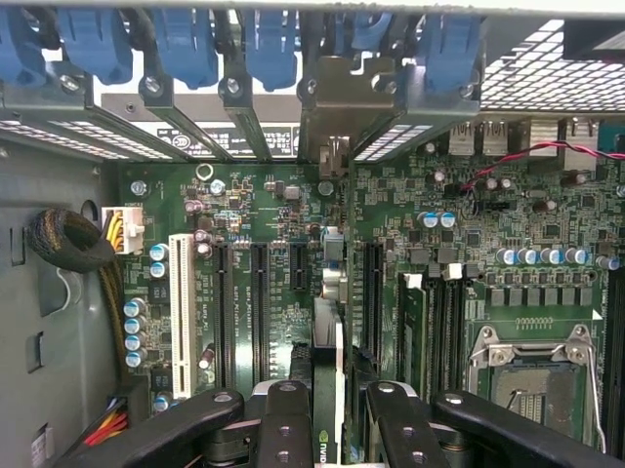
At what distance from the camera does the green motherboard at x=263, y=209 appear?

20.8 centimetres.

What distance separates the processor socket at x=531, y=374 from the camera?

22.0 centimetres.

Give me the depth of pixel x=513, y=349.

21.8 centimetres.

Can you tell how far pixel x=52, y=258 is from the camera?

14.3 centimetres.

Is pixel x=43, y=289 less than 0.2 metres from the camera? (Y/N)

Y.

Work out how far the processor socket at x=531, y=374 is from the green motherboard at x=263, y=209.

18.1 centimetres.

